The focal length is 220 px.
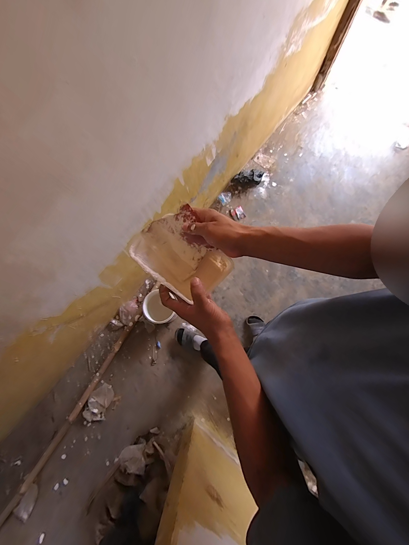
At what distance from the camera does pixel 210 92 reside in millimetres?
762

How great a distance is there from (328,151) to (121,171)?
4.932 ft

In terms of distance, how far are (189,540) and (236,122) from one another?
4.908 ft

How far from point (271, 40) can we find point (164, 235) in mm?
1002

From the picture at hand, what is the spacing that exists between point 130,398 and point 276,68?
181.9 centimetres

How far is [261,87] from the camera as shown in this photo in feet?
3.345

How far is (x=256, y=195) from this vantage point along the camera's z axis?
1.507m

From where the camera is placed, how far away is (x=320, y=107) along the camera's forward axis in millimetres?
1657

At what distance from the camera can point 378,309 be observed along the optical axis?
0.258 m

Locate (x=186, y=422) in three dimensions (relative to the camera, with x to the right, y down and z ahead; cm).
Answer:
(-9.9, 82.3, 122.4)

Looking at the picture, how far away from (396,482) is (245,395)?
219mm

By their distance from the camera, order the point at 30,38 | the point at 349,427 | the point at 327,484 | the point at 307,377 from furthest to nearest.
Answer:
the point at 30,38 > the point at 307,377 > the point at 349,427 > the point at 327,484

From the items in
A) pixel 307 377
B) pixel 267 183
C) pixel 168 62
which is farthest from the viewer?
pixel 267 183

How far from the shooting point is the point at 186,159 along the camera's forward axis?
0.907 m

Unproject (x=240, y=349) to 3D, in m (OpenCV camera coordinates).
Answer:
(0.063, 0.136, 0.393)

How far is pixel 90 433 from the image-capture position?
4.006 ft

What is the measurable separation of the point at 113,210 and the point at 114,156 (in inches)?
7.99

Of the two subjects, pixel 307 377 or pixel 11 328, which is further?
pixel 11 328

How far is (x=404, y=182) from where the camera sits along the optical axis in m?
1.520

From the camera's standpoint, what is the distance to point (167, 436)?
3.946 feet

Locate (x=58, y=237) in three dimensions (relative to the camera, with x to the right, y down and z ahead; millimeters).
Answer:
(-420, -102, 640)

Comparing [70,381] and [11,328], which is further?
[70,381]

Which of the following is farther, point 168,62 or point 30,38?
point 168,62
